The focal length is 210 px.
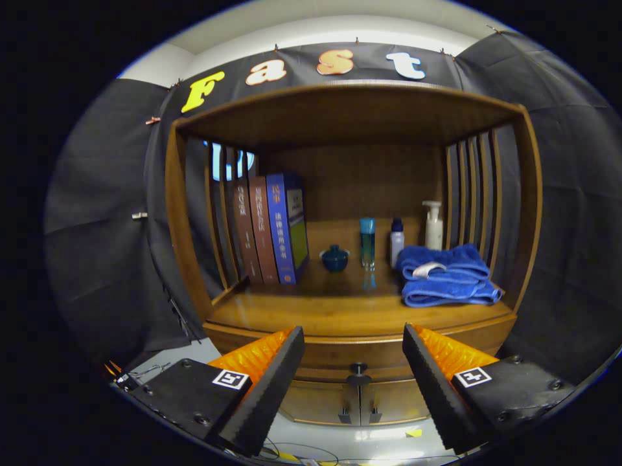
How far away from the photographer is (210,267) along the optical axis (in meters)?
1.040

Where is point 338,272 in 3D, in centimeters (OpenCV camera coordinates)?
(6.4, 10.9, 49.4)

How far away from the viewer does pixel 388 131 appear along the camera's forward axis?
377 mm

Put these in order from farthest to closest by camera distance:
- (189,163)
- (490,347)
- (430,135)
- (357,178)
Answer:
(189,163), (357,178), (430,135), (490,347)

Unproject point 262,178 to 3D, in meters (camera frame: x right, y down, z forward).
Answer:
(-0.105, -0.129, 0.420)

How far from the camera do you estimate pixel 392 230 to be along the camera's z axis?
1.535 feet

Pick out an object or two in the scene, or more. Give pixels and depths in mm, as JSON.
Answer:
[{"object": "closed drawer", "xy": [355, 355], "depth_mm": 242}]

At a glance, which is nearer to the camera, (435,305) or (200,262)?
(435,305)

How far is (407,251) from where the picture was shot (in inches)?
14.79

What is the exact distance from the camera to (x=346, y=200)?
56.9 cm

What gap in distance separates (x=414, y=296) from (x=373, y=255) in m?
0.206

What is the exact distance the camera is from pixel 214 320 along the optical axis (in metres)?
0.312

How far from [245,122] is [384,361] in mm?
470

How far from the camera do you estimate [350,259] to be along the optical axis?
22.59 inches

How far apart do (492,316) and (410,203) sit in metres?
0.402

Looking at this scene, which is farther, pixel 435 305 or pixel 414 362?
pixel 435 305

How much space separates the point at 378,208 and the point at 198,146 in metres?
0.970

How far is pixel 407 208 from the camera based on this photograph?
0.533 meters
